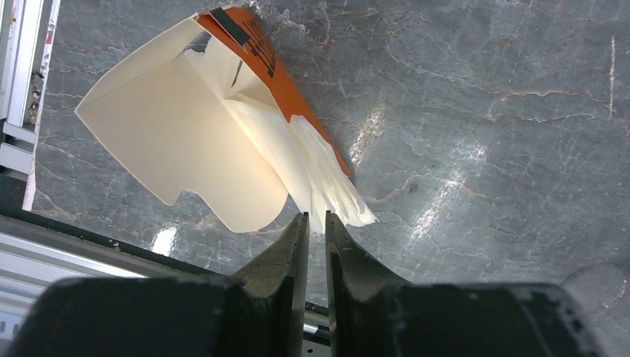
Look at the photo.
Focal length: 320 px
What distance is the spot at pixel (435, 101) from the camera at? The spot at pixel (435, 101) sits about 249 mm away.
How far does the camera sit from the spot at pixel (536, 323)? Roughly 30 mm from the viewpoint.
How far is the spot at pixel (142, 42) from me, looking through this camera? The depth is 211 mm.
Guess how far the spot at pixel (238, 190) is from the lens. 197 mm, roughly.
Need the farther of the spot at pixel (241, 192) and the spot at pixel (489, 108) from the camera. That's the spot at pixel (489, 108).
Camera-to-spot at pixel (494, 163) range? Somewhere near 280 mm.
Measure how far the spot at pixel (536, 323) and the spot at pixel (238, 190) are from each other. Looks like 181 mm.
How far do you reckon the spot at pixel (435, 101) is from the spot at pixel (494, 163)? Around 84 mm, point to point.
